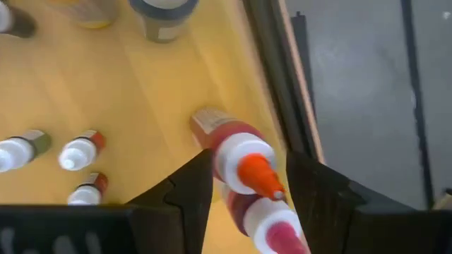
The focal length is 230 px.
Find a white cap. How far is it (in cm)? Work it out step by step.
Position in the image: (16, 148)
Edge pixels: (16, 138), (16, 168)
Span in the image = 168 - 138 = 30 px
Real span ≈ 1.7 cm
Distance from the camera = focal length · real span / span in the image = 230 · 1.7 / 30 = 13.0 cm
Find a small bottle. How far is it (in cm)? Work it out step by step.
Position in the image: (82, 149)
Edge pixels: (74, 139), (90, 163)
Span in the image = √((90 - 74)² + (163 - 139)²) = 29 px
Real span ≈ 1.8 cm
Distance from the camera = focal length · real span / span in the image = 230 · 1.8 / 29 = 14.3 cm
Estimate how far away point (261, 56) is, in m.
0.199
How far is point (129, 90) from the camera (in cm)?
17.5
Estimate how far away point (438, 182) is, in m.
1.574
